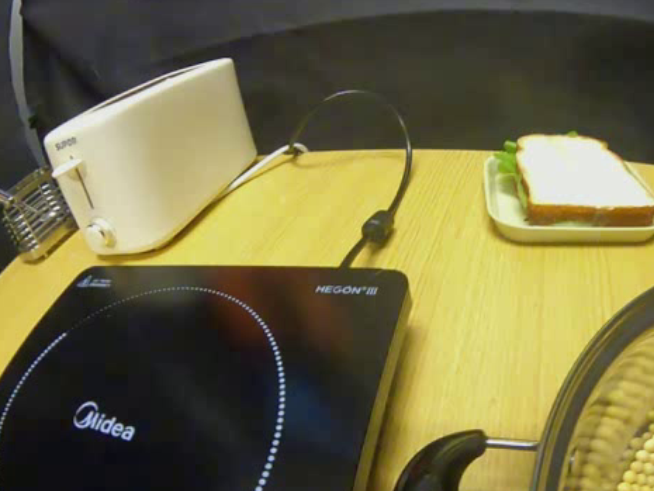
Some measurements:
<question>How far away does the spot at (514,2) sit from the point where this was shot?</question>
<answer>It's about 42.0 cm away.</answer>
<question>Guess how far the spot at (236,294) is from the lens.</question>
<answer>Around 24.1 cm.</answer>
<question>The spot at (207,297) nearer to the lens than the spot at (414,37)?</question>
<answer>Yes</answer>
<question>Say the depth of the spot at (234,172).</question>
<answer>It's 49.8 cm away.</answer>
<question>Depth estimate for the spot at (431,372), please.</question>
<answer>21.8 cm.</answer>
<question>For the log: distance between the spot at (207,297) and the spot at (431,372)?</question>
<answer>13.1 cm or so.</answer>
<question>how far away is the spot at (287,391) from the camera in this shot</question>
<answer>Approximately 17.6 cm.</answer>
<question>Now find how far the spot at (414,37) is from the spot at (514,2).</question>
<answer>It's about 12.4 cm.</answer>
